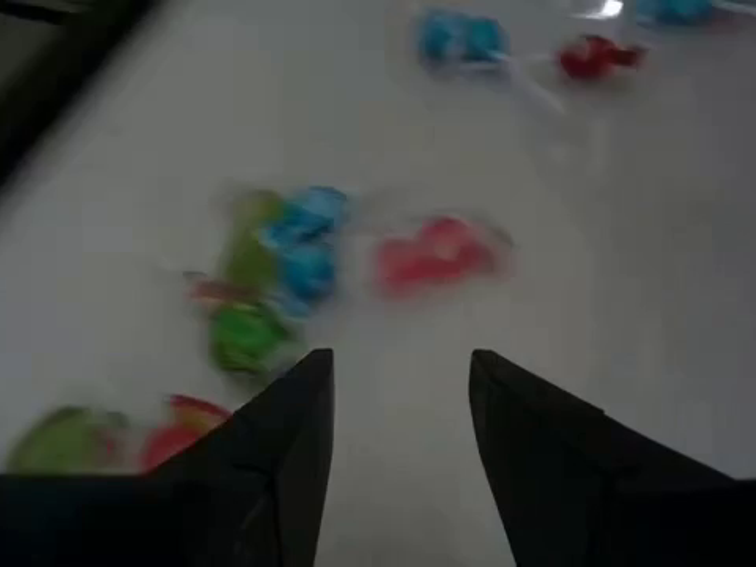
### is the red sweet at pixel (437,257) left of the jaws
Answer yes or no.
no

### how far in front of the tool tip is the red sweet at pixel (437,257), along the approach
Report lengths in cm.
9.8 centimetres ahead.

